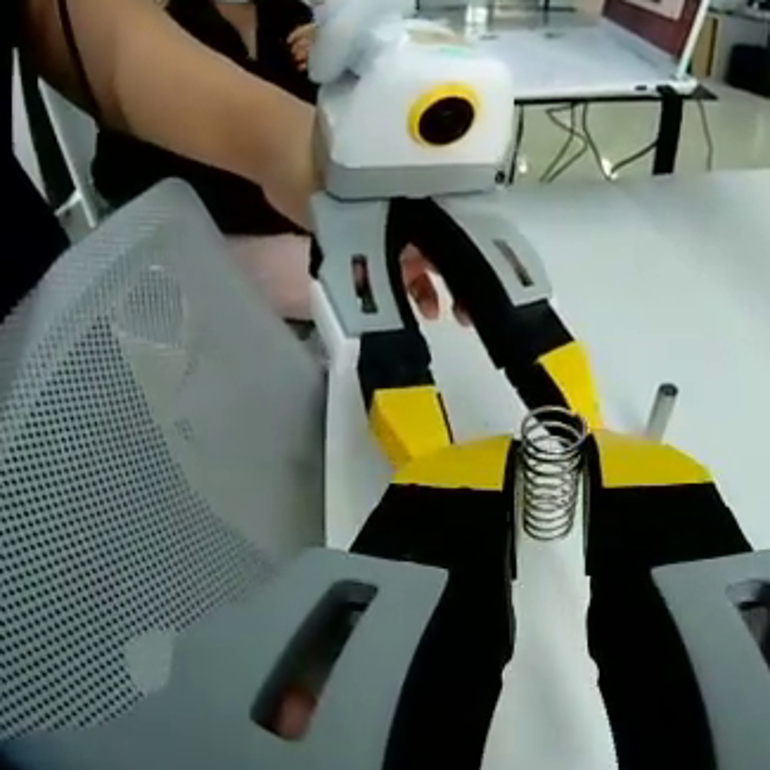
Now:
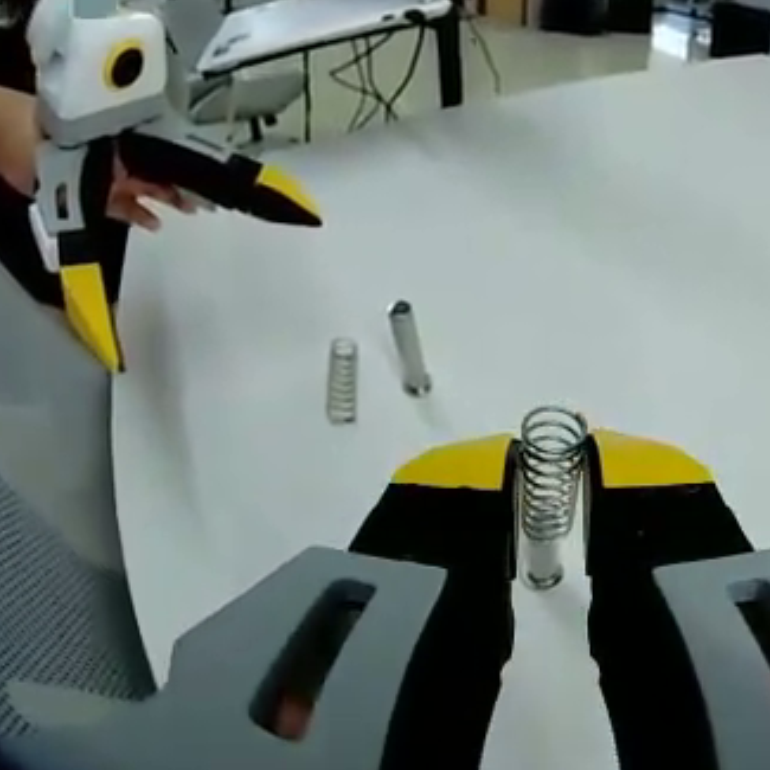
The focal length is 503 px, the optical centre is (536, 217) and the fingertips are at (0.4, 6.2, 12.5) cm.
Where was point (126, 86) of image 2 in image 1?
[442, 144]
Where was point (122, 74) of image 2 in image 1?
[436, 126]
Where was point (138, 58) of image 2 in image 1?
[466, 112]
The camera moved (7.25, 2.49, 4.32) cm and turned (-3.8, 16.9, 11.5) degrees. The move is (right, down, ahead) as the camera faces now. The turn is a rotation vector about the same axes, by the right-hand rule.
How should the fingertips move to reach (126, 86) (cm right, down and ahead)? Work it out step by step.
In image 1: (442, 144)
Lens distortion: too large to triangulate
Estimated depth ≈ 19.0 cm
Right of the camera ≈ -21.3 cm
Down from the camera ≈ -6.8 cm
From the fingertips = (right, down, depth) − fingertips = (-21.3, -6.8, 19.0) − (0.4, 6.2, 12.5) = (-21.7, -13.0, 6.5) cm
Between the fingers? no
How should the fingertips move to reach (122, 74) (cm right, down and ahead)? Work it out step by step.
In image 1: (436, 126)
Lens distortion: too large to triangulate
Estimated depth ≈ 18.3 cm
Right of the camera ≈ -21.1 cm
Down from the camera ≈ -7.3 cm
From the fingertips = (right, down, depth) − fingertips = (-21.1, -7.3, 18.3) − (0.4, 6.2, 12.5) = (-21.5, -13.5, 5.8) cm
Between the fingers? no
